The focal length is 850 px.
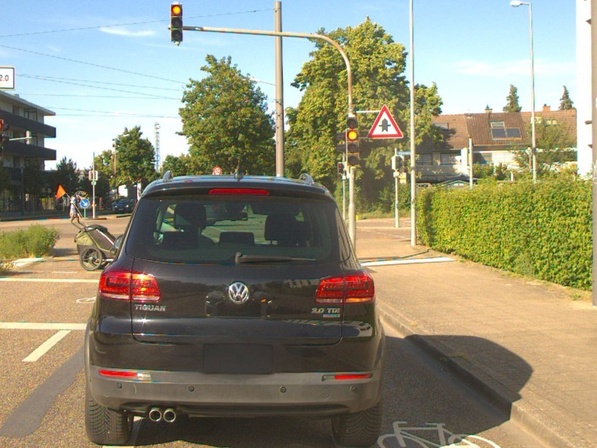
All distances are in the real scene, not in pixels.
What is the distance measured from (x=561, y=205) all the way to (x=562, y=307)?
286 centimetres

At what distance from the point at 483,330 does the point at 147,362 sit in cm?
552

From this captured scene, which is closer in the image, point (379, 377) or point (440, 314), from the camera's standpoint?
point (379, 377)

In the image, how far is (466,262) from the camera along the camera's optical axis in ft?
60.9

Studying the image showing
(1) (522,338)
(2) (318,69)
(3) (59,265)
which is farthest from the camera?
(2) (318,69)

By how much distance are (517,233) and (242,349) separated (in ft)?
37.9

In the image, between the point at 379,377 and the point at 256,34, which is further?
the point at 256,34

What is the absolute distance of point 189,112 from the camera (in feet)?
229

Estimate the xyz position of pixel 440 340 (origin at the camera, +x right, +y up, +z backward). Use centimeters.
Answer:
(146, -115, -888)

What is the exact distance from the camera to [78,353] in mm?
8300

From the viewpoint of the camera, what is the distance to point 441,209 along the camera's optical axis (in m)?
21.0

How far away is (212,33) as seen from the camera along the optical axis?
19478 mm

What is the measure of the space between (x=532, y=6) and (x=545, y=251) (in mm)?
20060

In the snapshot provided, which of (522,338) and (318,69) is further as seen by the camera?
(318,69)

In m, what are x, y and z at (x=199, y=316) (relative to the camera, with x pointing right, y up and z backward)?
(-0.55, -0.49, -4.71)

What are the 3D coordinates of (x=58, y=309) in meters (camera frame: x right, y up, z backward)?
(-3.32, -1.13, -11.60)

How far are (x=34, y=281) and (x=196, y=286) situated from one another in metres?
11.4

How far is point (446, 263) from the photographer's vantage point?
1842cm

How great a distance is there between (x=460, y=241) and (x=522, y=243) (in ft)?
15.9

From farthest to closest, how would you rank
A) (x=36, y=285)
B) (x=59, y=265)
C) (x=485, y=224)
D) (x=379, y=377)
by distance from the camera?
1. (x=59, y=265)
2. (x=485, y=224)
3. (x=36, y=285)
4. (x=379, y=377)

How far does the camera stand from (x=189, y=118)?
6949cm

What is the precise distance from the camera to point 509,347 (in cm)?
842

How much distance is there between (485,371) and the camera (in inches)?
290
